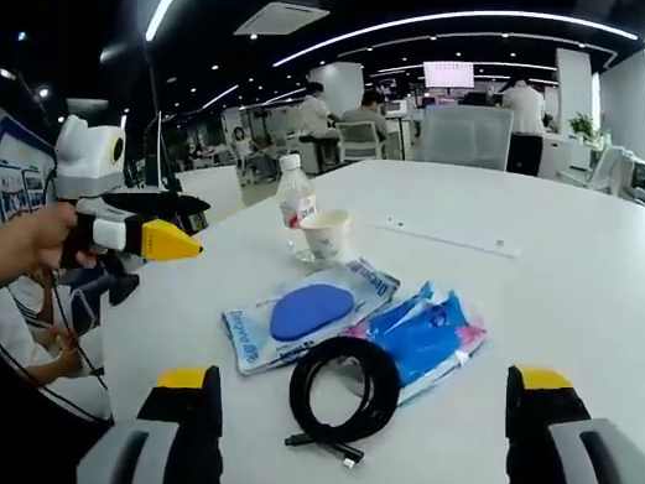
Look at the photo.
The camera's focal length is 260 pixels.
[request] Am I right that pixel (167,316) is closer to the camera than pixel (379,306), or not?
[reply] No.
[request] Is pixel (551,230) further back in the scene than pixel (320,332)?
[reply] Yes.
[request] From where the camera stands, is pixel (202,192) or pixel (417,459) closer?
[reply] pixel (417,459)
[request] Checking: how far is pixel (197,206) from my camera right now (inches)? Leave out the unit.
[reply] 10.7
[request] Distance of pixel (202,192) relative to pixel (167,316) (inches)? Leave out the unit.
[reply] 78.6
